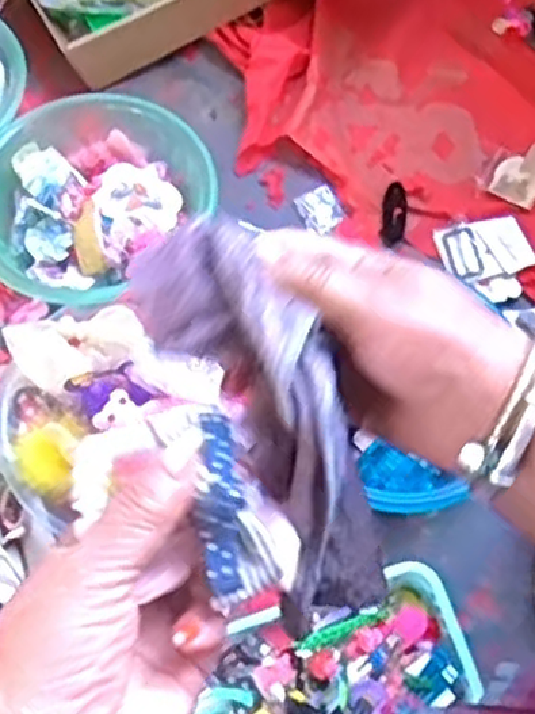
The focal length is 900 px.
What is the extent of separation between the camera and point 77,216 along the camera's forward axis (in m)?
0.897

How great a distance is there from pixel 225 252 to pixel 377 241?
602 mm

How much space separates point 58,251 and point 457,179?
0.426 meters

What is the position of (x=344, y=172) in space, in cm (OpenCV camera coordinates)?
(8.3, -19.9, 95.0)

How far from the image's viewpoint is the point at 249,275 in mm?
336

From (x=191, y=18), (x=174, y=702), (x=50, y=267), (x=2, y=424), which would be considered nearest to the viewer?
(x=174, y=702)

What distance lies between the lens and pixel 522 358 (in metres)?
0.328

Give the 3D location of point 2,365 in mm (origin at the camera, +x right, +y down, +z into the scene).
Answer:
(-242, 6, 834)

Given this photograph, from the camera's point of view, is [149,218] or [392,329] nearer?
[392,329]

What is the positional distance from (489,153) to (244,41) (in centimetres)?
31.1

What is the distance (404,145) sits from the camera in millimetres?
976

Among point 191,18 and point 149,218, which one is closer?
point 149,218

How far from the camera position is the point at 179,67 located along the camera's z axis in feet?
3.369

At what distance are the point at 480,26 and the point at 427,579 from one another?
0.652m

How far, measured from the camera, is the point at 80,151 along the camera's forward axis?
0.942 meters

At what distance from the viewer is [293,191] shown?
95.1cm

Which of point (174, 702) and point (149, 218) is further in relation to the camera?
point (149, 218)

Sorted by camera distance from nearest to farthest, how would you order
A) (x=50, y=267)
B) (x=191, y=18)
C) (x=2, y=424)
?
(x=2, y=424) → (x=50, y=267) → (x=191, y=18)

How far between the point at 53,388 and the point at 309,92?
456mm

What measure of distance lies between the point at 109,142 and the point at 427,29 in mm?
407

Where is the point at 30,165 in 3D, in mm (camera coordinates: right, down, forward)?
(-245, -198, 919)

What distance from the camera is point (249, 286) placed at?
0.333 m

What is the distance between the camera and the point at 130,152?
0.935m
